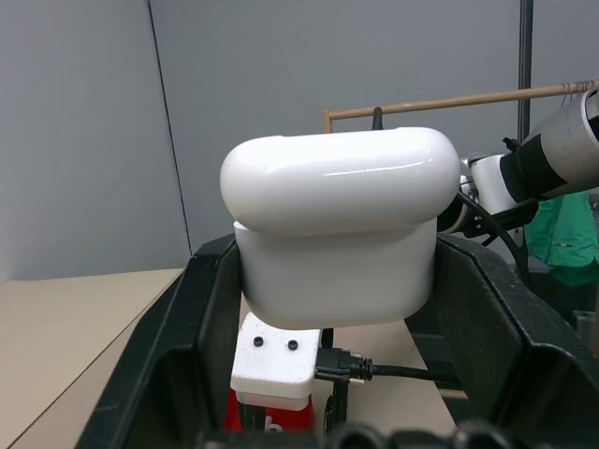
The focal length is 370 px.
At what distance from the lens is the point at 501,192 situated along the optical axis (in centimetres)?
30.6

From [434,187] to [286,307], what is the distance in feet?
0.147

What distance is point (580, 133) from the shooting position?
254mm

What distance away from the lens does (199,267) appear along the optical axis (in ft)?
0.255

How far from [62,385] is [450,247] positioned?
1.532 feet

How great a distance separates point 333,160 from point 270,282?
0.112 feet

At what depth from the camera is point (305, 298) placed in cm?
9.0

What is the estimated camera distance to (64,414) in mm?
352

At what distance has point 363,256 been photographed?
0.086m

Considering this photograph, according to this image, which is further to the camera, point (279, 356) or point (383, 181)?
point (279, 356)

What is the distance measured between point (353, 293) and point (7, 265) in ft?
3.079

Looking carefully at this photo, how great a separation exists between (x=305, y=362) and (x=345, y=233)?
0.461ft

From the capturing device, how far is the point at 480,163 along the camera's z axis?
1.025 feet

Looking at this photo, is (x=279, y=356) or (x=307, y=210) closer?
(x=307, y=210)

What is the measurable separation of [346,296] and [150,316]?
4.5cm

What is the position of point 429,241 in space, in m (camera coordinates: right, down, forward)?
(0.030, 0.004, 0.086)

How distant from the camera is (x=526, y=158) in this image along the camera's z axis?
29.4 centimetres

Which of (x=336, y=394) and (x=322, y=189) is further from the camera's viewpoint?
(x=336, y=394)

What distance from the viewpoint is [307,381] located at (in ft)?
0.647

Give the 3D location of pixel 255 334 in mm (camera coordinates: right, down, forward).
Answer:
(-28, 64, 219)

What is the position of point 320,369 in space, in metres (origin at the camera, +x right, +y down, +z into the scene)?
(0.011, 0.082, 0.209)
